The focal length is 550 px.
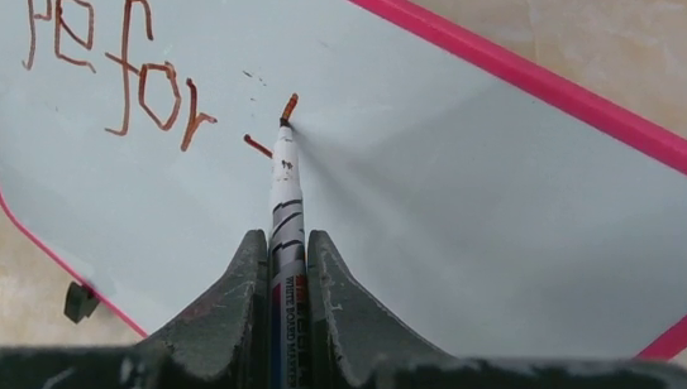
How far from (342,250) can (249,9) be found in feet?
0.299

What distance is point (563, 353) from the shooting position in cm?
17.4

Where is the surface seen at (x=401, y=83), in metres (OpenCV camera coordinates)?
(0.016, -0.031, 0.155)

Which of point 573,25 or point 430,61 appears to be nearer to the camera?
point 430,61

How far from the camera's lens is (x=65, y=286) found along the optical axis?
1.314 feet

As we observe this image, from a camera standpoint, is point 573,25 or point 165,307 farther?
point 573,25

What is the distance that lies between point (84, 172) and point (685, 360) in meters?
0.349

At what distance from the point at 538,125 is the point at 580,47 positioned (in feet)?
0.852

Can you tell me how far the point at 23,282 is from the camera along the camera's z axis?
1.340ft

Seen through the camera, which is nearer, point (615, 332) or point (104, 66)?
point (615, 332)

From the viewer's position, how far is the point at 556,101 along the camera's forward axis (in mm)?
135

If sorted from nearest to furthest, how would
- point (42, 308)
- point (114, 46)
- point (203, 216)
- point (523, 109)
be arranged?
point (523, 109), point (114, 46), point (203, 216), point (42, 308)

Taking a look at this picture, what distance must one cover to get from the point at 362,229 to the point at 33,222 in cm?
27.2

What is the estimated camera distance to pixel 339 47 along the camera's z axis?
0.159 metres

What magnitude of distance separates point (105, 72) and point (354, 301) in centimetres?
18.4

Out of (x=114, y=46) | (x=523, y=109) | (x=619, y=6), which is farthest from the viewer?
(x=619, y=6)

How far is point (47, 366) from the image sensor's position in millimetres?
32

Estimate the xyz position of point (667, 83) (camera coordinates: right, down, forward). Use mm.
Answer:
(202, -70, 350)

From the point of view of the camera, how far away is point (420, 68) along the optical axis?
0.149 metres

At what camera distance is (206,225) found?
0.246m

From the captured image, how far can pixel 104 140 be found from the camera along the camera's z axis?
25.7cm

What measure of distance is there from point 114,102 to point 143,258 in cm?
9.8

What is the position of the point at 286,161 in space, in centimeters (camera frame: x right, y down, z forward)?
(-1.8, -1.1, 16.9)
